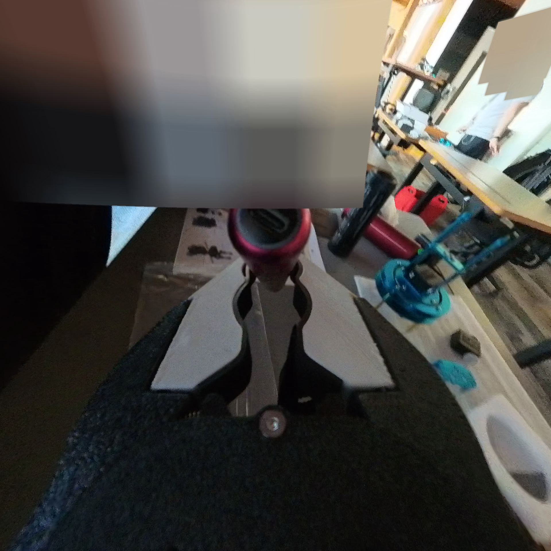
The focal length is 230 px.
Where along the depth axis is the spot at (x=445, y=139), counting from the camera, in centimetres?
265 centimetres.

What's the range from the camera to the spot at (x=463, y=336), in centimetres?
42 centimetres.

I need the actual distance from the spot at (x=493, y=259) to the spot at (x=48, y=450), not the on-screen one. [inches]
82 inches.

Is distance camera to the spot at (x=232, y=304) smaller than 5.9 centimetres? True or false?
False.

